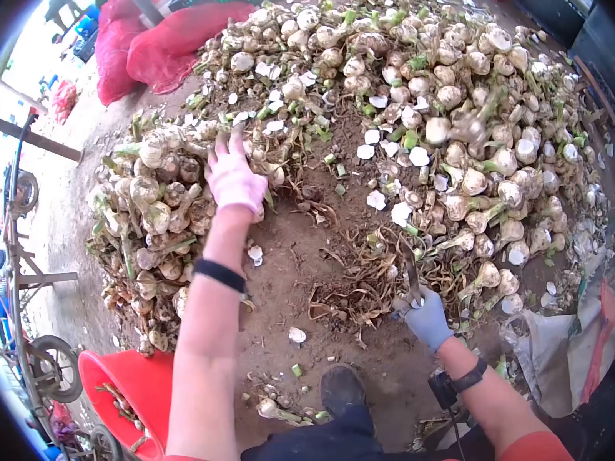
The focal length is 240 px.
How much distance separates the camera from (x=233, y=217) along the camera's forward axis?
29.9 centimetres

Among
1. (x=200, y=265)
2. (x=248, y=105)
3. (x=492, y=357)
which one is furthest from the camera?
(x=248, y=105)

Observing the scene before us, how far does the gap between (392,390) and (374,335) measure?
153mm

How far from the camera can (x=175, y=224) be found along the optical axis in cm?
39.3

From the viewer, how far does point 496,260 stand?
0.390 metres

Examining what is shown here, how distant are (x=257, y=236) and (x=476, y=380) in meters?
0.492

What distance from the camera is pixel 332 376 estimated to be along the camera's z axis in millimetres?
409

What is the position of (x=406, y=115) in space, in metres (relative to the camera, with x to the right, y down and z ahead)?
(0.212, -0.248, 0.434)

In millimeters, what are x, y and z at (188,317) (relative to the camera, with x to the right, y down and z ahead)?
(-137, 99, 233)

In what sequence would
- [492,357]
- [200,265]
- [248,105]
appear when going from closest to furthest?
[200,265] → [492,357] → [248,105]

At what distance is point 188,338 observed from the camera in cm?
22.0

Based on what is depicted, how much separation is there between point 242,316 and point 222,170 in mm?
320

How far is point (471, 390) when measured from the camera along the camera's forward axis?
0.747ft

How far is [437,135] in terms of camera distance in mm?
375

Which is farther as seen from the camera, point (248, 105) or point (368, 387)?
point (248, 105)

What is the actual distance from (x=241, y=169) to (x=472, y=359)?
0.457m

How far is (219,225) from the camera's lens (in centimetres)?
29.7

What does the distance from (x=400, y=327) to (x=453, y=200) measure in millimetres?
273

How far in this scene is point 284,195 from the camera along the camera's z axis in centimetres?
50.2

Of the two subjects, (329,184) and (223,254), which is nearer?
(223,254)

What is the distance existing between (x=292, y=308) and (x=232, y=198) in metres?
0.268

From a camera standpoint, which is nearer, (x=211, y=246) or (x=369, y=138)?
(x=211, y=246)

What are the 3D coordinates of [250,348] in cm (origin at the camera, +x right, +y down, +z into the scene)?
(-13.2, 26.7, 48.0)
